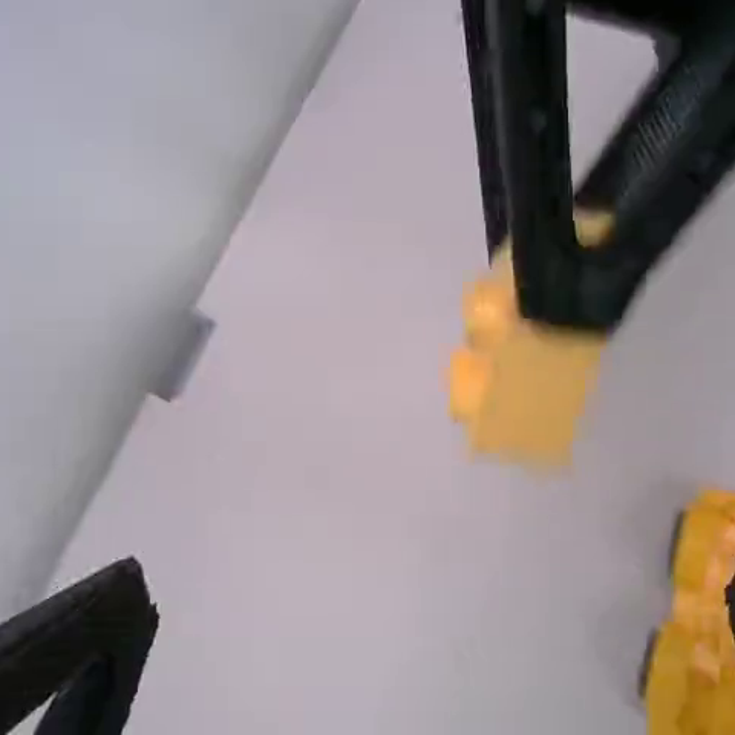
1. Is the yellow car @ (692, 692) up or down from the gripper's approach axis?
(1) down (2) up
1
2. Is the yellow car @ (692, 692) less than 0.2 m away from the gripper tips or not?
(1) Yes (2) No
1
